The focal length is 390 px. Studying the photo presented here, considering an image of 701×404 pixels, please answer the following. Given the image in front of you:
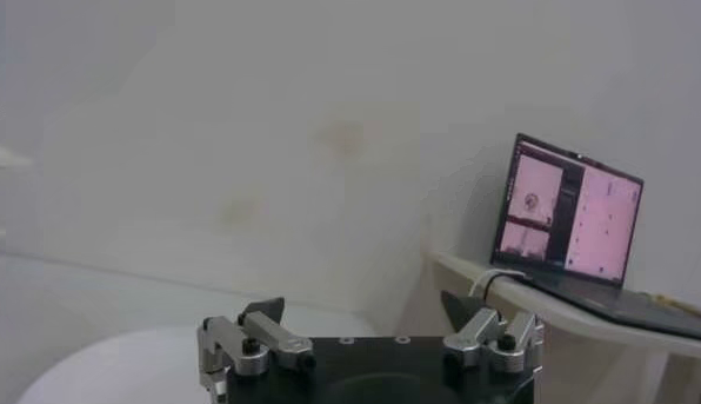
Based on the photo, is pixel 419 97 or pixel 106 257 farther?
pixel 419 97

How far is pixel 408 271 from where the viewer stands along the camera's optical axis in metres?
0.787

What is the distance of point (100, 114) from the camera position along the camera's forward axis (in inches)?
24.50

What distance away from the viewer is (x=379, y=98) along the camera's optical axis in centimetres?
74.8

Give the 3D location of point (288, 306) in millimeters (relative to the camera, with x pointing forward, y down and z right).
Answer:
(699, 190, -112)

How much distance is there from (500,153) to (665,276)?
0.569 meters

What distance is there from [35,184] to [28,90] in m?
0.144

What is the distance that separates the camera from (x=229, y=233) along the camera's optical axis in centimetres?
68.7

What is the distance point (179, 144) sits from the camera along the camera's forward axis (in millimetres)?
659

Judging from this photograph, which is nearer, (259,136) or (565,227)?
(259,136)

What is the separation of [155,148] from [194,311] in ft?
0.922

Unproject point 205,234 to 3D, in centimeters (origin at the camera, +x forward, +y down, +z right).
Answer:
(67.5, 5.8, -25.5)

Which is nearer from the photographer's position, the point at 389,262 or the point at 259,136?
the point at 259,136

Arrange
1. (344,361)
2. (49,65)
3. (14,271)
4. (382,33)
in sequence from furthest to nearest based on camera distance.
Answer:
1. (382,33)
2. (49,65)
3. (14,271)
4. (344,361)

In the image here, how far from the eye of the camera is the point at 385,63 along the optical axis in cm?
74.6

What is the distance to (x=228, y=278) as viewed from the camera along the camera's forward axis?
687 millimetres

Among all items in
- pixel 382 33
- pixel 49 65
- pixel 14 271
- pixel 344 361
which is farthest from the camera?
pixel 382 33

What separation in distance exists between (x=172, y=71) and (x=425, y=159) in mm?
486

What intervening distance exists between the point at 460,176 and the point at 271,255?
413 mm

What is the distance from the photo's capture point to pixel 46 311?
0.454 metres

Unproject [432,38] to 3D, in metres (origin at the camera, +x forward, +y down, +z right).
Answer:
(0.768, -0.320, 0.160)

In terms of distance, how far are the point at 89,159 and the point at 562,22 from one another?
958mm

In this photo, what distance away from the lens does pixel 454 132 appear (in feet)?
2.605
